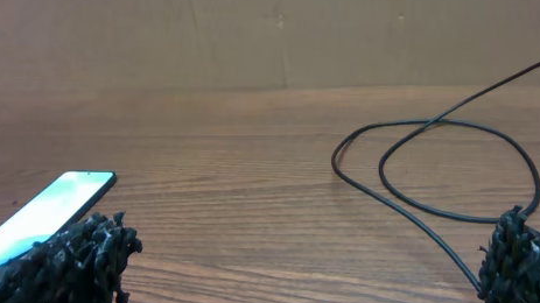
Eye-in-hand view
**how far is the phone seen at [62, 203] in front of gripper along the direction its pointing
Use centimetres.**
It's 25.1 centimetres.

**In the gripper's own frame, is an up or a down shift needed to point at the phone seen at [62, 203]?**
Move down.

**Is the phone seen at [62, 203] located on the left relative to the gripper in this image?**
yep

